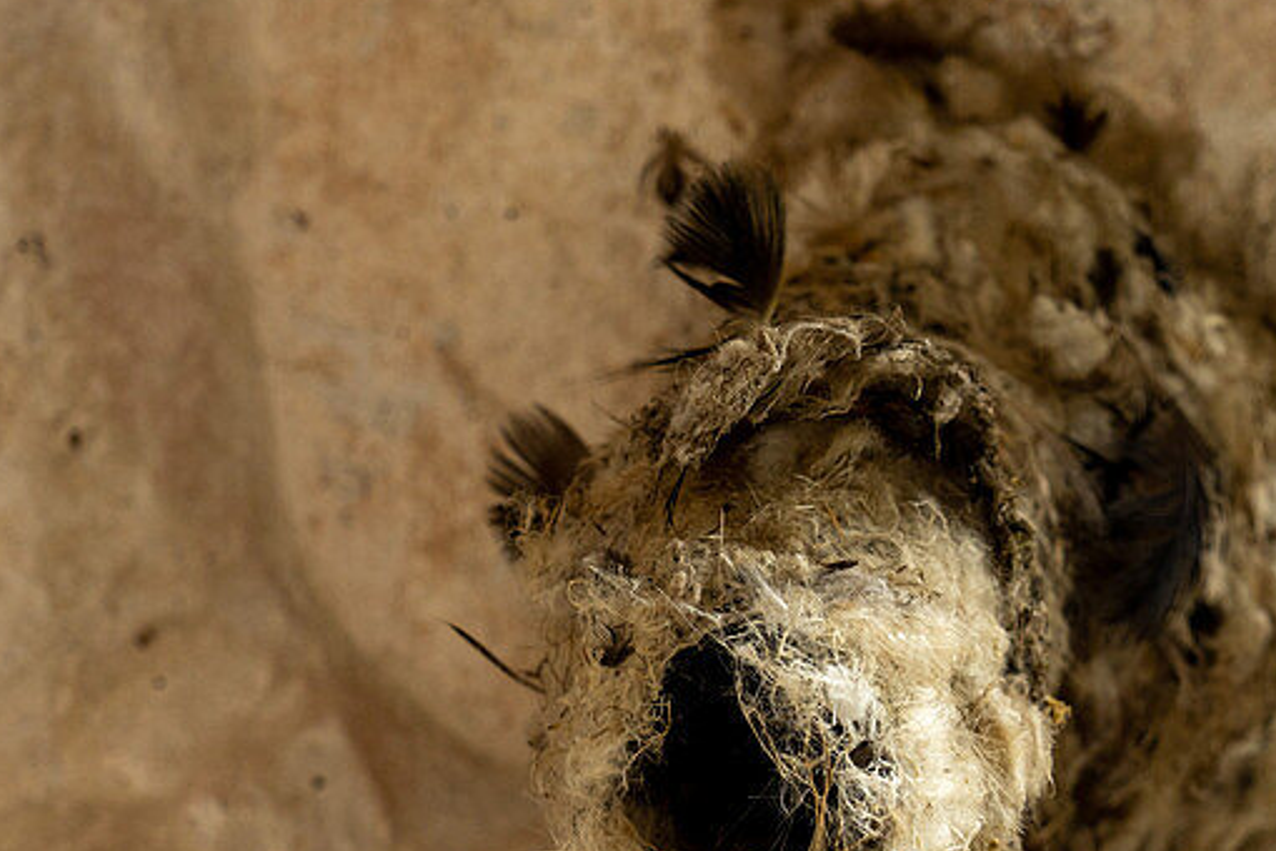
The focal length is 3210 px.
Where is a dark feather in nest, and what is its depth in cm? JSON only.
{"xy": [1147, 524], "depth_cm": 73.0}
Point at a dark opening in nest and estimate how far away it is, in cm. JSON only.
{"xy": [719, 777], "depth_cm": 59.8}
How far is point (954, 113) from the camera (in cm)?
80.7
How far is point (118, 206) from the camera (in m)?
0.807
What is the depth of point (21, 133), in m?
0.794
